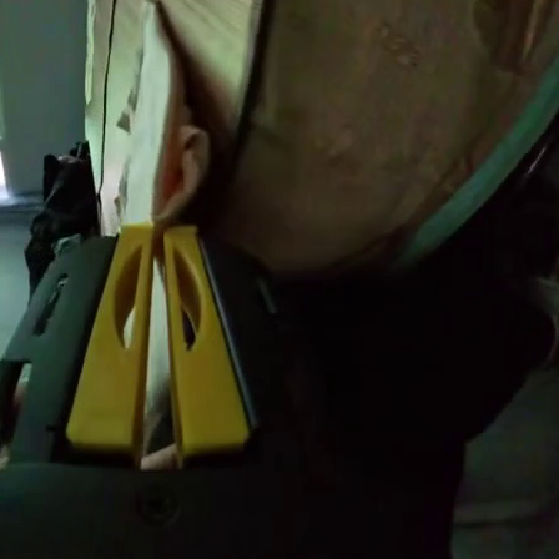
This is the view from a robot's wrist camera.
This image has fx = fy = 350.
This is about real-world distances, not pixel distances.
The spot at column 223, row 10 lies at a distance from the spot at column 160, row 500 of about 27.2 cm.
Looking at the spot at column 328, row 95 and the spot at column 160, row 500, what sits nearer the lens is the spot at column 160, row 500.
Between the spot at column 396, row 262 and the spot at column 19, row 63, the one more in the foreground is the spot at column 396, row 262.
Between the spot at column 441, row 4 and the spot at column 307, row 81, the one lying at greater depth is the spot at column 307, row 81.
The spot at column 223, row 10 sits 20.0 cm from the camera.
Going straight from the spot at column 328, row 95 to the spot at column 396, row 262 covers 19.3 cm.
